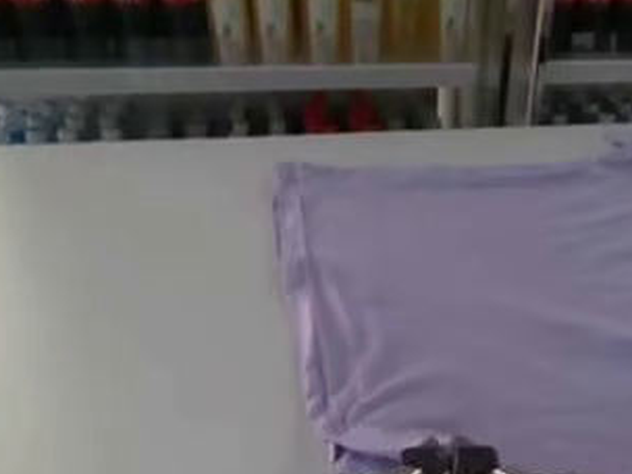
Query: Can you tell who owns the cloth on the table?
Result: I can't tell who owns it from this photo.
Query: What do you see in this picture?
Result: A light purple piece of fabric, possibly a garment, lies on a white surface, with shelves of bottles and other goods blurred in the background.
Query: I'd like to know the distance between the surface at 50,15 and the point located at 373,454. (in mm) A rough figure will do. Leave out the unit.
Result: 1000
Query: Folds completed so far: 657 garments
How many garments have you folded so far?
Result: 657 garments
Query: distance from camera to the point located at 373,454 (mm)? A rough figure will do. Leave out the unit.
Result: 300
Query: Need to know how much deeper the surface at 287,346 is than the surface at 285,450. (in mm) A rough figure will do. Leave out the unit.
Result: 68
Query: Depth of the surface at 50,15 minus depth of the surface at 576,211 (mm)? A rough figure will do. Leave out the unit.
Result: 592
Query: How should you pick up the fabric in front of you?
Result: Pinch it gently by an edge and lift slowly so it doesn't bunch up or snag.
